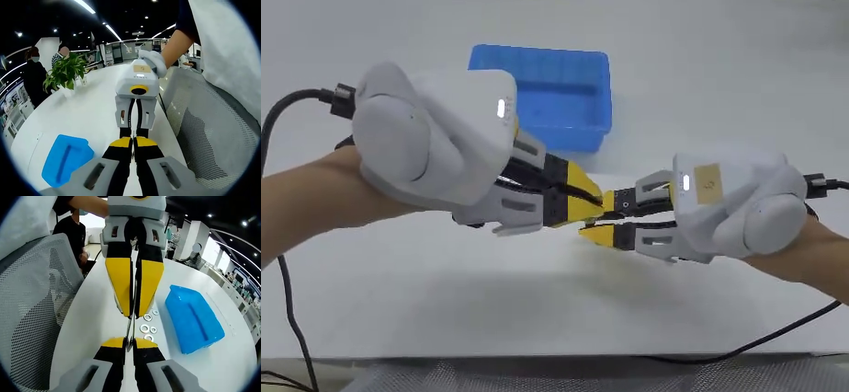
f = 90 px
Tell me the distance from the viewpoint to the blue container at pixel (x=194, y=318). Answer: about 21.4cm
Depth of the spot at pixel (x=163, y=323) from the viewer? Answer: about 18.8cm
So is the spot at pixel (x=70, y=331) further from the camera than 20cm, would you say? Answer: nope
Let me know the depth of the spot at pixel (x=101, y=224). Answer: about 323.1cm
